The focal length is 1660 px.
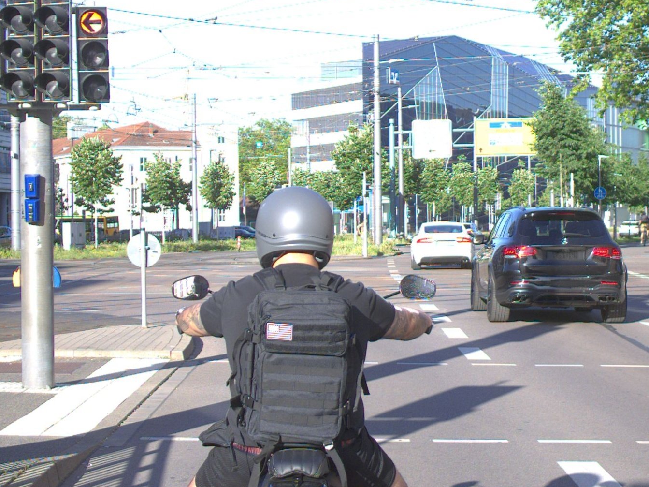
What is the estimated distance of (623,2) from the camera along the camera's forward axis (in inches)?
2602

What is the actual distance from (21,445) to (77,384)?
3.99m

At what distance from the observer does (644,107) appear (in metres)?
67.6

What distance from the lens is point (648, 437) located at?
38.1 feet

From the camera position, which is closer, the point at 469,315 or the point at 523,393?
the point at 523,393

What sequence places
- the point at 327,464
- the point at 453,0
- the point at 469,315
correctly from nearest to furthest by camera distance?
the point at 327,464, the point at 469,315, the point at 453,0

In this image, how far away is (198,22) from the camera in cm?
3327

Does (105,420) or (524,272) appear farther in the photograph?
(524,272)

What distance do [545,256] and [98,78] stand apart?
9547mm

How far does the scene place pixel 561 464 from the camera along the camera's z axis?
1023cm

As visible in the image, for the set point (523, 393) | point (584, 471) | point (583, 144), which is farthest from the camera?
point (583, 144)

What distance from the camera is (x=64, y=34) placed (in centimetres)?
1377

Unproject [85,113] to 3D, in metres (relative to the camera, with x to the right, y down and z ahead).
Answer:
(-2.02, -1.09, 14.03)

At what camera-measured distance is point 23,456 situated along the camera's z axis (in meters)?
10.1

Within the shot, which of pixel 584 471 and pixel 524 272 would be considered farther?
pixel 524 272

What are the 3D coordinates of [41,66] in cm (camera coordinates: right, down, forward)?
(-235, -145, 1379)

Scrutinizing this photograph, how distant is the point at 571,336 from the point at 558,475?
11.1 m

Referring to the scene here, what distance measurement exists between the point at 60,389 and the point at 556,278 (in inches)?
373

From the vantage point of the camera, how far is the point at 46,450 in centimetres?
1046

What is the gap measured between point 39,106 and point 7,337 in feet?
24.2

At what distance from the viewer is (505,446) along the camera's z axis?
11096 millimetres

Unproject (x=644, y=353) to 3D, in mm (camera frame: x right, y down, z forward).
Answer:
(3637, 1243, 18753)

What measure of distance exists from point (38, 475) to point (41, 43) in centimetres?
559
